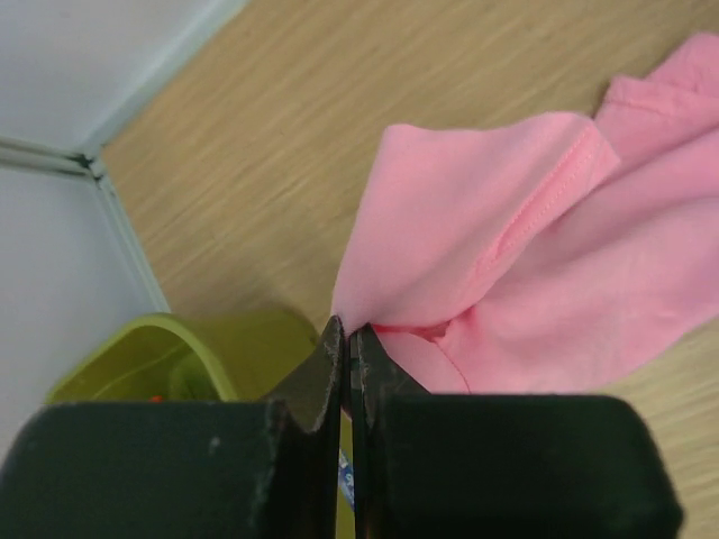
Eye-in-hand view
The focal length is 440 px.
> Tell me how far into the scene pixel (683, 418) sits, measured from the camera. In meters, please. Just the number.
0.358
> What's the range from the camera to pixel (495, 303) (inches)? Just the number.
11.2
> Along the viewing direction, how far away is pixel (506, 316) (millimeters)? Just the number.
282
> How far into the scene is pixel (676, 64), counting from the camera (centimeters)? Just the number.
33.5
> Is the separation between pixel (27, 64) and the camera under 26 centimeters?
nope
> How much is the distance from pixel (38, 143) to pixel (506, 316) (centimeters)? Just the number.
64.3
